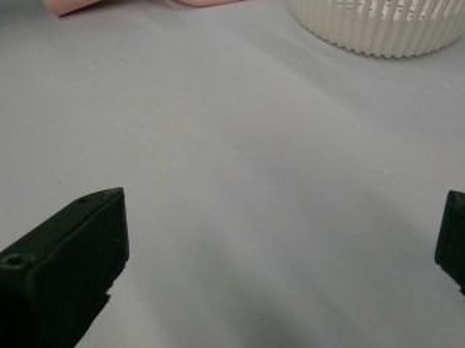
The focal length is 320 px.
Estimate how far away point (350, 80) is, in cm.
22.0
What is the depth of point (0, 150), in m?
0.206
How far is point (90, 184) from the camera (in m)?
0.186
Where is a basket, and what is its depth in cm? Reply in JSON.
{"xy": [385, 25], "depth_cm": 20.5}
